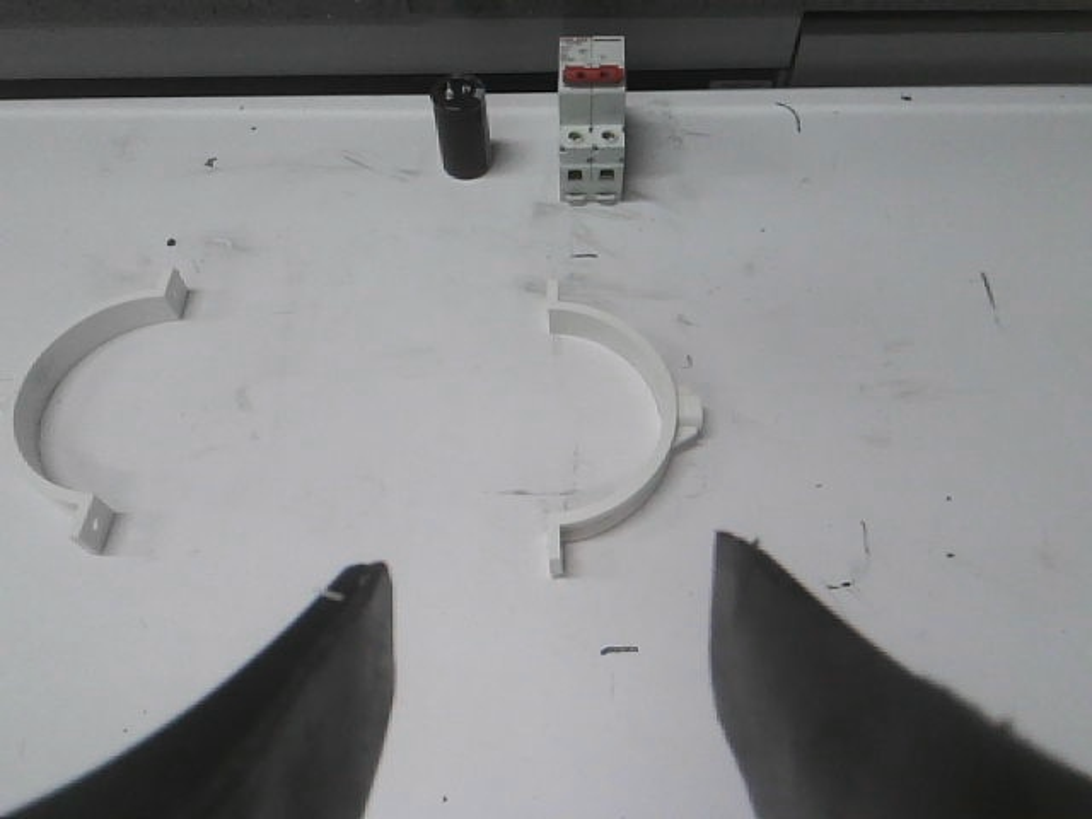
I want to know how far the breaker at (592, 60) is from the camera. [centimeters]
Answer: About 44cm from the camera.
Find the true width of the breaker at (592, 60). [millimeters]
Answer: 34mm
